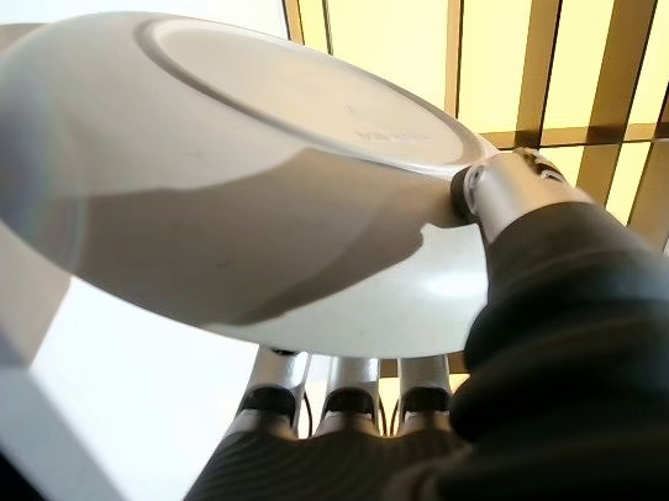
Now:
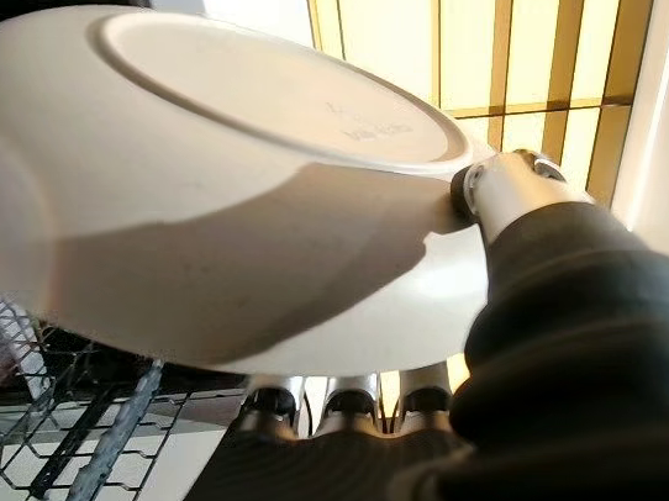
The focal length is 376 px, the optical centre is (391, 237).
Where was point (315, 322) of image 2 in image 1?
moved
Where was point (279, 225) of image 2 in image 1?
moved
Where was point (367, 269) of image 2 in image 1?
moved
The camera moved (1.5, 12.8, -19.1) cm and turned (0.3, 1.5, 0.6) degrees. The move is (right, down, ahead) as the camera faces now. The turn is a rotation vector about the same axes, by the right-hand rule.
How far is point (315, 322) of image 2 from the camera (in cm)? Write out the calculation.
In image 1: it moved, so can't triangulate
Depth ~ 8.6 cm
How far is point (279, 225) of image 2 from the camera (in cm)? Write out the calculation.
In image 1: it moved, so can't triangulate
Depth ~ 8.4 cm
